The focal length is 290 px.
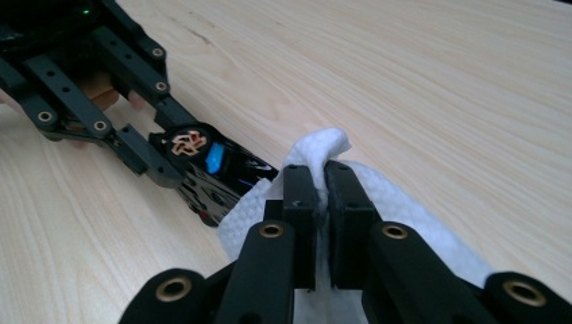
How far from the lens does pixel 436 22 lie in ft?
1.07

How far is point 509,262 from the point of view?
0.530 ft

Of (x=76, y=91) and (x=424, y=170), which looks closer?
(x=76, y=91)

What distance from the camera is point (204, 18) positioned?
0.36 metres

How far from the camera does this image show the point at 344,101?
9.90 inches

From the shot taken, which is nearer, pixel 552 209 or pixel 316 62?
pixel 552 209

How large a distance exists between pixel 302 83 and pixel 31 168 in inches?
9.01

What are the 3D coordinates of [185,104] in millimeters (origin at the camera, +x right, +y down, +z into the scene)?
(-88, -52, 259)

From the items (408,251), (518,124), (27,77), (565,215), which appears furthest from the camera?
(518,124)

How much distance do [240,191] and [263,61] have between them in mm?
202

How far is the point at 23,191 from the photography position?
0.682ft

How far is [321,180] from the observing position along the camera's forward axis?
0.314 feet

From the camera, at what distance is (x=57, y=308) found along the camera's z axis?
158 mm

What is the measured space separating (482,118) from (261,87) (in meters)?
0.19

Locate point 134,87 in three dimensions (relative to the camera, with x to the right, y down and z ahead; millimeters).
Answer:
(-89, -45, 171)

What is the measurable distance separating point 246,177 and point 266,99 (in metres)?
0.14

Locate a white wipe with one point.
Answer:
[397, 216]

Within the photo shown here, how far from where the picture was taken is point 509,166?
0.20m
